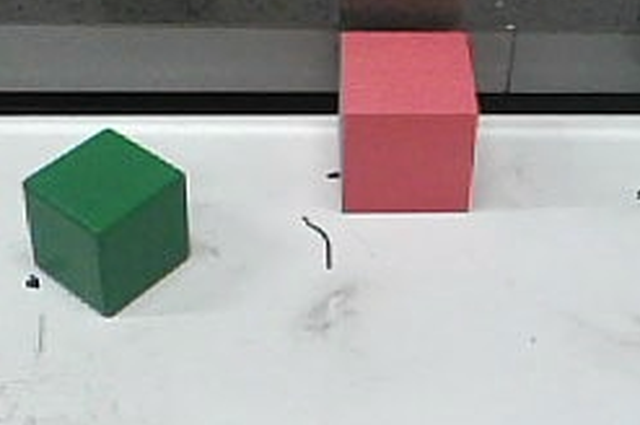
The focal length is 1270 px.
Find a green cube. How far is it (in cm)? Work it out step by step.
Pixel: (107, 206)
Endpoints: (42, 268), (173, 167)
Apparent span = √((173 - 42)² + (268 - 167)²) = 165 px
Real span ≈ 7.1 cm
Depth = focal length × real span / apparent span = 1270 × 7.1 / 165 = 54.6 cm
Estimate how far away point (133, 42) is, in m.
0.611
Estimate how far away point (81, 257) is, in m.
0.513
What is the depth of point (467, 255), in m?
0.561
